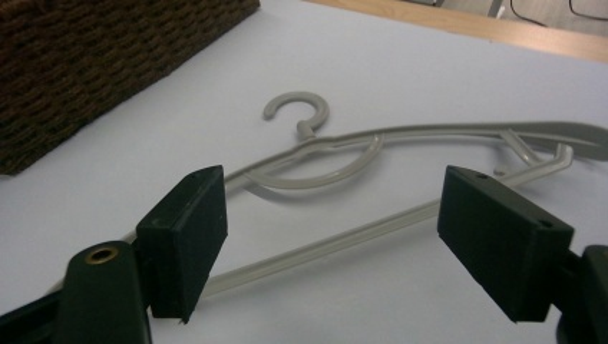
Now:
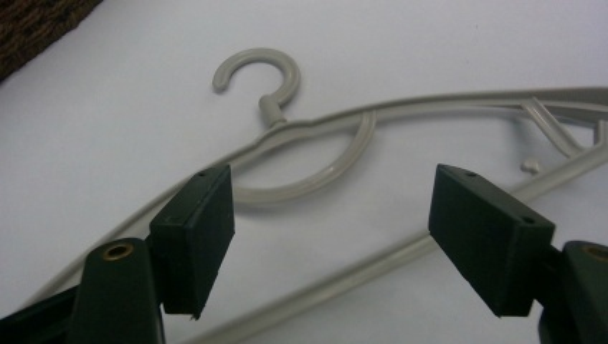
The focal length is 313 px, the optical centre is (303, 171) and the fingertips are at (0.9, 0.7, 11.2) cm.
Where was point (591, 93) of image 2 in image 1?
[555, 126]
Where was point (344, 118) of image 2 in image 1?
[360, 137]
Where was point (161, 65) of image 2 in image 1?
[226, 100]
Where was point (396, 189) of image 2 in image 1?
[396, 191]
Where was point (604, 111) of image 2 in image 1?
[563, 139]
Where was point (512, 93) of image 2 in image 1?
[492, 125]
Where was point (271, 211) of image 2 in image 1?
[298, 200]
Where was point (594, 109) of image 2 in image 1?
[556, 138]
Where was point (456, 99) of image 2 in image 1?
[447, 129]
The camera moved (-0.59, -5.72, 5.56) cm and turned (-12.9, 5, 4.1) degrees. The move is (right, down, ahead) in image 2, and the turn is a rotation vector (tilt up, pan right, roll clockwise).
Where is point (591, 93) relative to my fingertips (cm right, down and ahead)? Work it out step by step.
In image 1: (555, 126)
Lens distortion: small
Without the rotation = (555, 126) rotated by (12.9, -5, -4.1) degrees = (521, 38)
Disparity in x = 521 - 591 = -70 px
Pixels from centre = 521 - 303 = 218 px
Depth = (focal length * move right - pixels from centre * move ahead) / disparity = (313 * (-0.59) - 218 * 5.56) / (-70) = (-184.67 - 1212.08) / (-70) = -1396.75 / (-70) = 20.0 cm
Right of the camera: about 18.6 cm
Down from the camera: about -5.0 cm
Offset = (right, down, depth) - fingertips = (18.6, -5.0, 20.0) - (0.9, 0.7, 11.2) = (17.7, -5.7, 8.8) cm
Between the fingers? no
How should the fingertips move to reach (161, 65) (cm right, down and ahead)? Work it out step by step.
In image 1: (226, 100)
Lens distortion: small
Without the rotation = (226, 100) rotated by (12.9, -5, -4.1) degrees = (180, 25)
Disparity in y = 25 - 65 = -40 px
Pixels from centre = 25 - 171 = -146 px
Depth = (focal length * move down - pixels from centre * move ahead) / disparity = (313 * (-5.72) - (-146) * 5.56) / (-40) = (-1790.36 - (-811.76)) / (-40) = -978.6 / (-40) = 24.5 cm
Right of the camera: about -11.2 cm
Down from the camera: about -8.4 cm
Offset = (right, down, depth) - fingertips = (-11.2, -8.4, 24.5) - (0.9, 0.7, 11.2) = (-12.1, -9.1, 13.3) cm
Between the fingers? no
